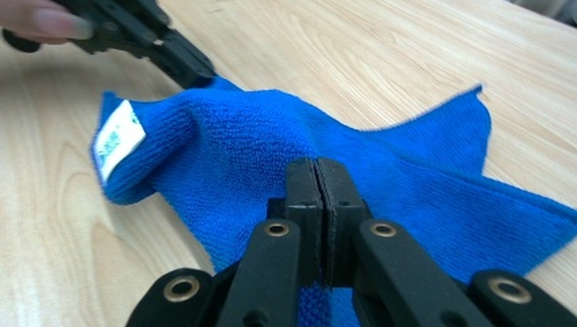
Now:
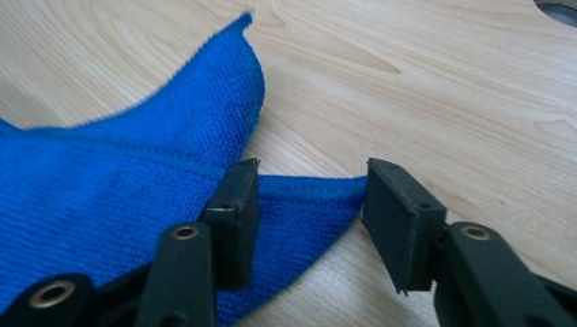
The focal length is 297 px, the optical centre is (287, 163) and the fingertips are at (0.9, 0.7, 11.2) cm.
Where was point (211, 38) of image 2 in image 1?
[457, 96]
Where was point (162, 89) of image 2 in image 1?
[416, 119]
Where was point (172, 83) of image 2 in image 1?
[423, 117]
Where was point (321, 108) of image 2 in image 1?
[525, 164]
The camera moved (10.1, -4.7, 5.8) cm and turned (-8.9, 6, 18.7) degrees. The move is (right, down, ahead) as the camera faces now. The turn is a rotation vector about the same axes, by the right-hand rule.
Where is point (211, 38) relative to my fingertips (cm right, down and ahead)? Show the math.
Same point in image 1: (457, 96)
Lens distortion: small
Corrected for the turn = (457, 96) rotated by (8.9, -6, -18.7) degrees = (390, 3)
Shift in x = 390 - 211 = 179 px
Pixels from centre = 390 - 287 = 103 px
Depth = (focal length * move right - pixels from centre * move ahead) / shift = (297 * 10.1 - 103 * 5.8) / 179 = (2999.7 - 597.4) / 179 = 2402.3 / 179 = 13.4 cm
Right of the camera = (x - centre x) * depth / focal length = (211 - 287) * 13.4 / 297 = -3.4 cm
Down from the camera = (y - centre y) * depth / focal length = (38 - 163) * 13.4 / 297 = -5.6 cm
From the fingertips = (right, down, depth) - fingertips = (-3.4, -5.6, 13.4) - (0.9, 0.7, 11.2) = (-4.3, -6.3, 2.2) cm
If I closed now, would that point be between the fingertips? no
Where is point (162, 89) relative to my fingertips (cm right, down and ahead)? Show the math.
Same point in image 1: (416, 119)
Lens distortion: small
Corrected for the turn = (416, 119) rotated by (8.9, -6, -18.7) degrees = (358, 39)
Shift in x = 358 - 162 = 196 px
Pixels from centre = 358 - 287 = 71 px
Depth = (focal length * move right - pixels from centre * move ahead) / shift = (297 * 10.1 - 71 * 5.8) / 196 = (2999.7 - 411.8) / 196 = 2587.9 / 196 = 13.2 cm
Right of the camera = (x - centre x) * depth / focal length = (162 - 287) * 13.2 / 297 = -5.6 cm
Down from the camera = (y - centre y) * depth / focal length = (89 - 163) * 13.2 / 297 = -3.3 cm
From the fingertips = (right, down, depth) - fingertips = (-5.6, -3.3, 13.2) - (0.9, 0.7, 11.2) = (-6.5, -4.0, 2.0) cm
If I closed now, would that point be between the fingertips? no
